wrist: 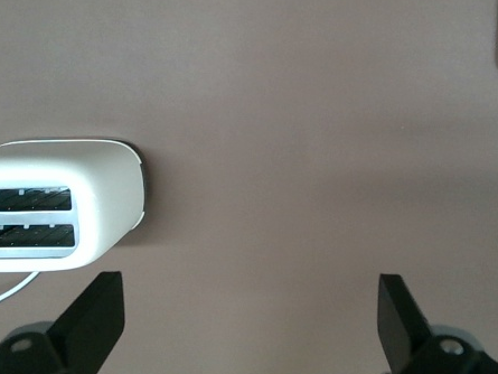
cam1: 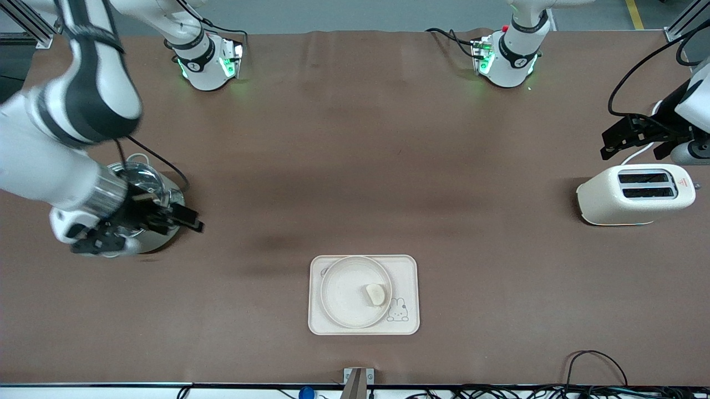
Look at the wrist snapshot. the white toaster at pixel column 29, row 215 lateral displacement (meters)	left: 0.274
